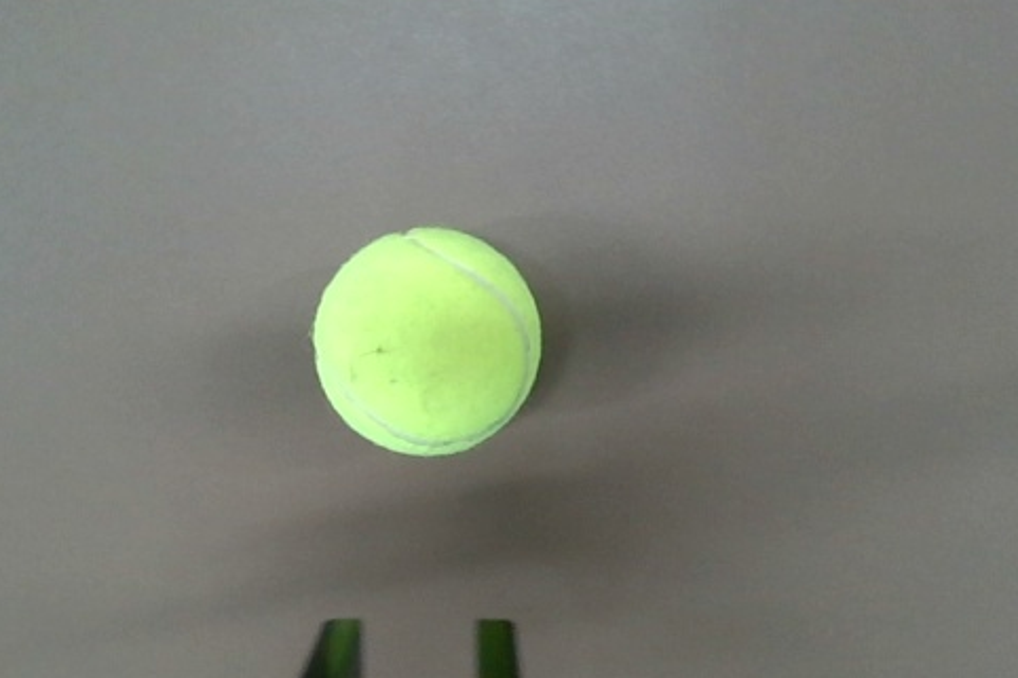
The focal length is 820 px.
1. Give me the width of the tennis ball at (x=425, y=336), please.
Approximately 6.3cm.
